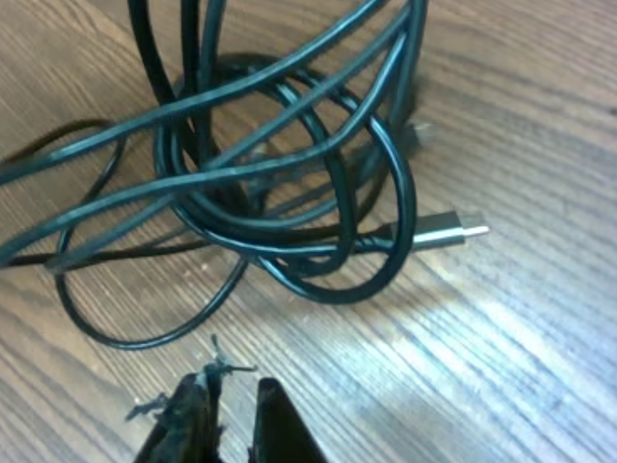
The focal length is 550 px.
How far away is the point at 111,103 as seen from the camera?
35.0cm

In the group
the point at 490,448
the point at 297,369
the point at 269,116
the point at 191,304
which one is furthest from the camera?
the point at 269,116

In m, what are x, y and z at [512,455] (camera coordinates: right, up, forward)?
(0.086, -0.096, 0.250)

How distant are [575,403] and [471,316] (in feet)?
0.18

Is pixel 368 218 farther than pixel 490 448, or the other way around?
pixel 368 218

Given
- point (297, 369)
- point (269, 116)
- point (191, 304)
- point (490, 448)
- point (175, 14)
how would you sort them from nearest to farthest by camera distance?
point (490, 448) → point (297, 369) → point (191, 304) → point (269, 116) → point (175, 14)

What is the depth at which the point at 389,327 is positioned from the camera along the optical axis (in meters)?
0.28

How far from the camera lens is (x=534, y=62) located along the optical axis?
0.988ft

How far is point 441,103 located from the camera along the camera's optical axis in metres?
0.30

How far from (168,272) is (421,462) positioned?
16.0 cm

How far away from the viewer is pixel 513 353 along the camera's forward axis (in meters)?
0.26

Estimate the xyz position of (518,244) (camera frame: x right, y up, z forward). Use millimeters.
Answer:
(100, -6, 275)

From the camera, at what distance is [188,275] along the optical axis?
303 millimetres

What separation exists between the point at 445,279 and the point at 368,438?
0.08 m

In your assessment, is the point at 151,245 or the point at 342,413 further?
the point at 151,245

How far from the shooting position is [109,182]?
33.2 centimetres

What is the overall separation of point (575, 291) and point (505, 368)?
0.158 feet

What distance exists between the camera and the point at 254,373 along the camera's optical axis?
0.920ft

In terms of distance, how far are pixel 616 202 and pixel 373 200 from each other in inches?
4.42

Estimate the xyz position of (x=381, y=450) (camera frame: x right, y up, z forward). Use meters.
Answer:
(0.032, -0.100, 0.259)

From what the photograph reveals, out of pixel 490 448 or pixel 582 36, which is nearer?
pixel 490 448

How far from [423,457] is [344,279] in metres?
0.09

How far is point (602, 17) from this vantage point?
302 mm
